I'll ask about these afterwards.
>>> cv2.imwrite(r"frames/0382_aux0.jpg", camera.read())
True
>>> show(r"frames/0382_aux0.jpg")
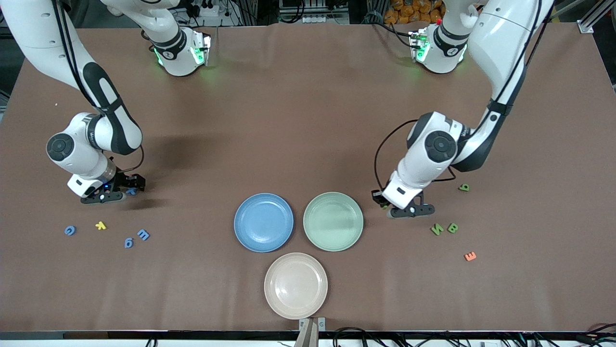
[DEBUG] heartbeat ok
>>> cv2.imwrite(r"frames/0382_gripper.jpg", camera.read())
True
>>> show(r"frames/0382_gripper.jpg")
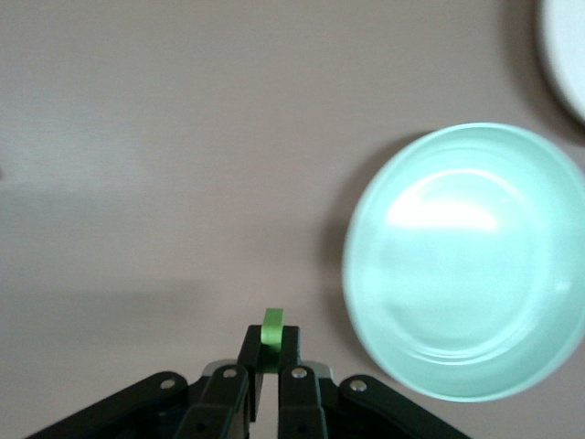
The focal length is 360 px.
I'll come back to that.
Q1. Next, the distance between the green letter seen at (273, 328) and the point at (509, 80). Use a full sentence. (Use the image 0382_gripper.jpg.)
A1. Going straight from the green letter seen at (273, 328) to the point at (509, 80) covers 261 millimeters.

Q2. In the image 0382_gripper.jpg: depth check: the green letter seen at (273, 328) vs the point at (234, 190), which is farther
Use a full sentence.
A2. Of the green letter seen at (273, 328) and the point at (234, 190), the more remote from the camera is the point at (234, 190).

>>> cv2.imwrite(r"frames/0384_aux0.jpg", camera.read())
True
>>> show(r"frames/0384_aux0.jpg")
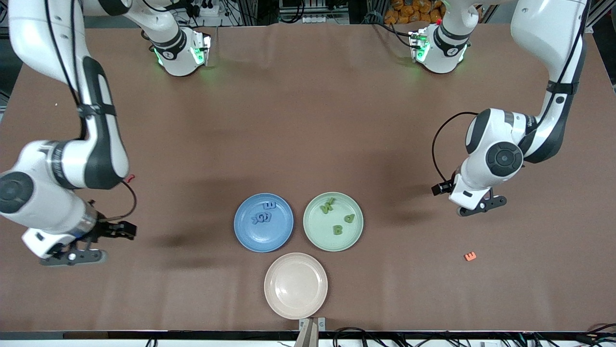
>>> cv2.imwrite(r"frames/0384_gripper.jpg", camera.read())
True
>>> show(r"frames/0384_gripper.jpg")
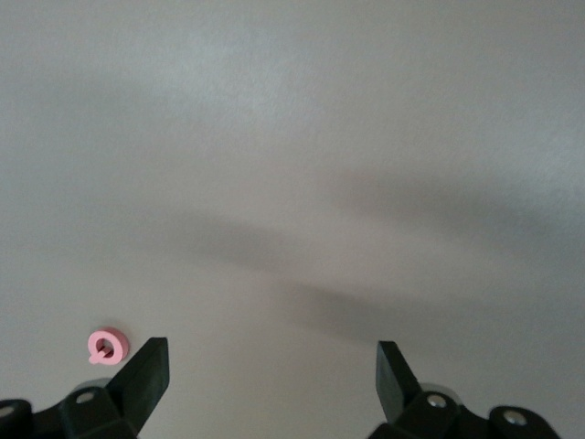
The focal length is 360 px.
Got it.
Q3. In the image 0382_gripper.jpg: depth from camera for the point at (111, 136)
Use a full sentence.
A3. The estimated depth of the point at (111, 136) from the camera is 231 millimeters.

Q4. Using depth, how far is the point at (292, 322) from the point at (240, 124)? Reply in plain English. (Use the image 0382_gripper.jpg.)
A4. Straight-line distance, the point at (292, 322) to the point at (240, 124): 143 millimeters.

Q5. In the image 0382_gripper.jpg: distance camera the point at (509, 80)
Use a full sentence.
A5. Relative to the camera, the point at (509, 80) sits at a depth of 268 millimeters.

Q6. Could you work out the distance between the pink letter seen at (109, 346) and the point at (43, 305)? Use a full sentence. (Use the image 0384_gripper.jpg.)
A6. The real-world distance between the pink letter seen at (109, 346) and the point at (43, 305) is approximately 68 millimeters.

